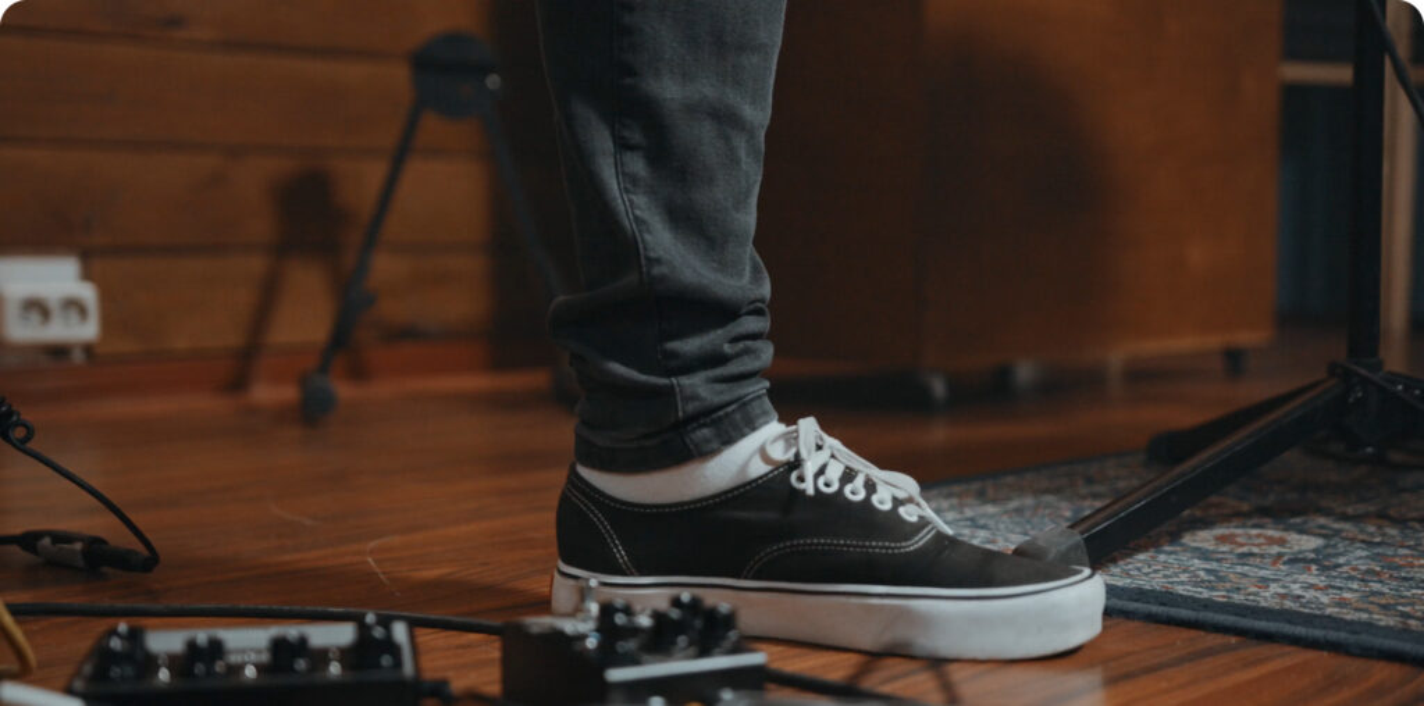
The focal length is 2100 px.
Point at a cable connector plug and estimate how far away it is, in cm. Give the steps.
Position in the image: (82, 551)
Edge pixels: (17, 538), (157, 564)
Apparent span = √((157 − 17)² + (564 − 538)²) = 142 px
Real span ≈ 8.3 cm
Depth = focal length × real span / apparent span = 2100 × 8.3 / 142 = 122.7 cm
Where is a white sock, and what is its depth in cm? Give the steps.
Position in the image: (691, 473)
Edge pixels: (595, 487), (782, 462)
Apparent span = √((782 − 595)² + (487 − 462)²) = 189 px
Real span ≈ 9.3 cm
Depth = focal length × real span / apparent span = 2100 × 9.3 / 189 = 103.3 cm
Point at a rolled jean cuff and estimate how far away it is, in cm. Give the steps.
Position in the image: (677, 438)
Edge pixels: (580, 464), (775, 414)
Apparent span = √((775 − 580)² + (464 − 414)²) = 201 px
Real span ≈ 10.0 cm
Depth = focal length × real span / apparent span = 2100 × 10.0 / 201 = 104.5 cm
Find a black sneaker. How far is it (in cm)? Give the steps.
Position in the image: (826, 564)
Edge pixels: (561, 521), (1100, 606)
Apparent span = √((1100 − 561)² + (606 − 521)²) = 546 px
Real span ≈ 26.7 cm
Depth = focal length × real span / apparent span = 2100 × 26.7 / 546 = 102.7 cm
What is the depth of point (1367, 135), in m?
1.41
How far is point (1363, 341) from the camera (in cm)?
140.8
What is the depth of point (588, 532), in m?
1.06
